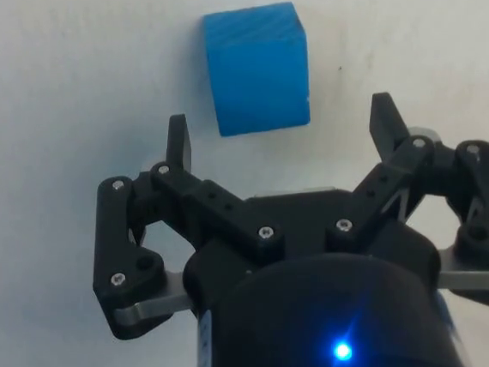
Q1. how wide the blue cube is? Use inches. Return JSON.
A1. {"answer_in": 1.9}

